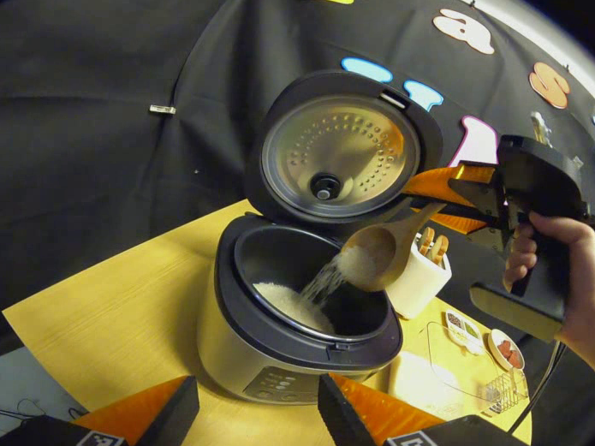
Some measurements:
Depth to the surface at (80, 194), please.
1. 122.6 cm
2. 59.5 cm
2
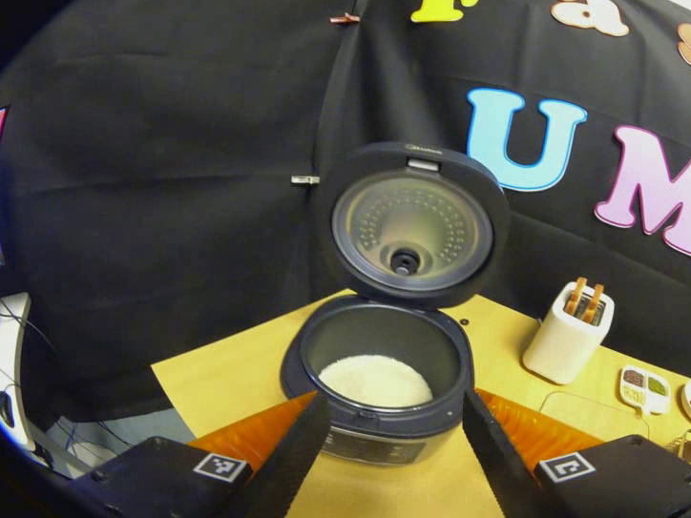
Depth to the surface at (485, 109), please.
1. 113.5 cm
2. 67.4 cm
2
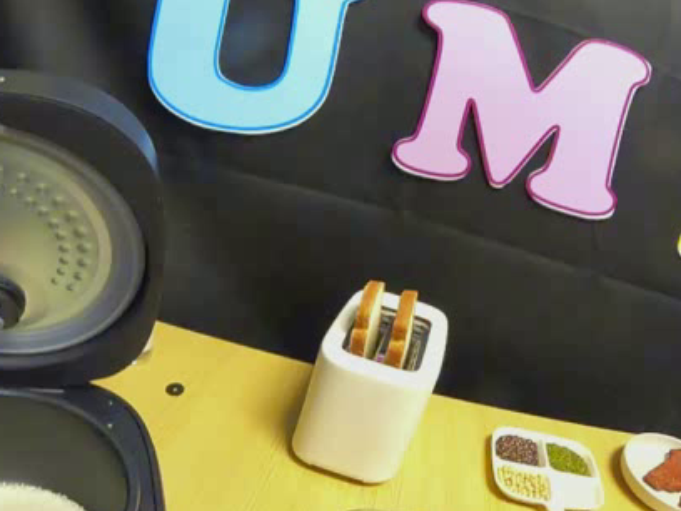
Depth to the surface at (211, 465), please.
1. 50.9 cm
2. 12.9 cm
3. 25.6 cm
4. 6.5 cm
1
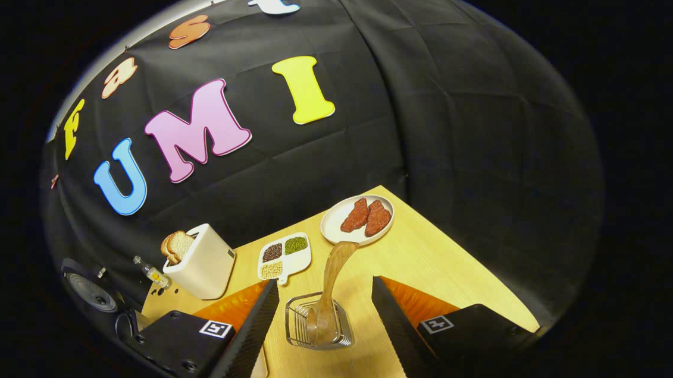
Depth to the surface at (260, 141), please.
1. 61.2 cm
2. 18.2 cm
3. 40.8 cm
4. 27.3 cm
1
